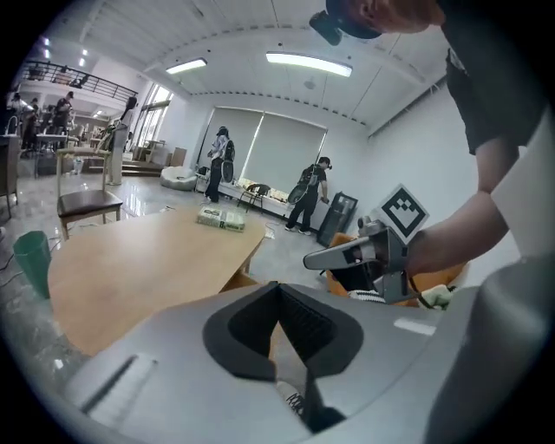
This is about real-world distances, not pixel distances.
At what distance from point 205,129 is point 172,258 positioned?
466.1 centimetres

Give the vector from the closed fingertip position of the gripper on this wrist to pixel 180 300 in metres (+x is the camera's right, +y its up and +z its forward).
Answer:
(-0.232, -0.133, 0.123)

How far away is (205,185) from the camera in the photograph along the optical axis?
3.138 m

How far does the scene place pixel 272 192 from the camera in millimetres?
3436

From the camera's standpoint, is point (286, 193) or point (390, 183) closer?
point (390, 183)

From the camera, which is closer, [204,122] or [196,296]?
[196,296]

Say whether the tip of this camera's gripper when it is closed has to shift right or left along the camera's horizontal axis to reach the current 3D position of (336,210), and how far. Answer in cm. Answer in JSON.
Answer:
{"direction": "right", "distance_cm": 111.5}

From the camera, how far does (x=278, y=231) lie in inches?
96.21

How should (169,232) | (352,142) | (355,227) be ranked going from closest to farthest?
(169,232)
(355,227)
(352,142)

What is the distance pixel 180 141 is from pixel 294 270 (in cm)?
499.0

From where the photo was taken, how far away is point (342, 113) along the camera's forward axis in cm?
241.9

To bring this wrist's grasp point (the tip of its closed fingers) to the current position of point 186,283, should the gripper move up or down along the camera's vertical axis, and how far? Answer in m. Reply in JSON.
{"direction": "down", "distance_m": 0.113}

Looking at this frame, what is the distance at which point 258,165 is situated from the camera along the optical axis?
10.938ft

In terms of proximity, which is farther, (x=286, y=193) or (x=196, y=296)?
(x=286, y=193)

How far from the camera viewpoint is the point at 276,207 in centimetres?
334.4

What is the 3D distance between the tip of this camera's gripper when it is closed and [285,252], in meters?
1.641

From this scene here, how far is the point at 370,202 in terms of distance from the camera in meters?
2.064

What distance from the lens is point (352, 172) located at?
112.15 inches

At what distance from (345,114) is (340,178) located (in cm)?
160.0

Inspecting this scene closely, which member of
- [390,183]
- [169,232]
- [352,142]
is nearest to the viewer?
[169,232]

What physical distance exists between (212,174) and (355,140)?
11.248 feet

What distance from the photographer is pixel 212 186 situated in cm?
262.2

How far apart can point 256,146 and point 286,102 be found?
143.0 centimetres

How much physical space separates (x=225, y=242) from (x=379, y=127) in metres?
3.433

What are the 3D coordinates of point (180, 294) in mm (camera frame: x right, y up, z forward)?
(-233, -179, 247)

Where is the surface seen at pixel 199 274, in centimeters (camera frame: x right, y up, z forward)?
(-22.6, -15.8, 33.1)

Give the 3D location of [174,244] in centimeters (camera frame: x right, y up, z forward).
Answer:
(-36.9, -8.7, 39.4)
